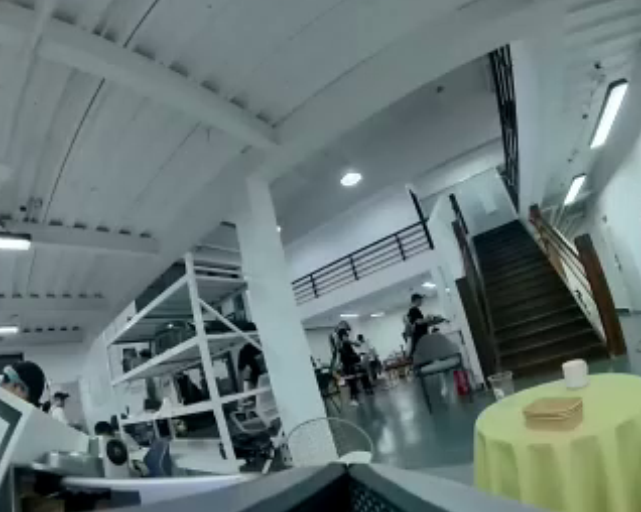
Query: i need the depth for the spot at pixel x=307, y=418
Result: Around 1.91 m.
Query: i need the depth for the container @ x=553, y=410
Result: Around 0.59 m.
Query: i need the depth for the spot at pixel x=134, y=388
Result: Around 5.39 m.
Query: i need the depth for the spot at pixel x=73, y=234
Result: Around 2.58 m.
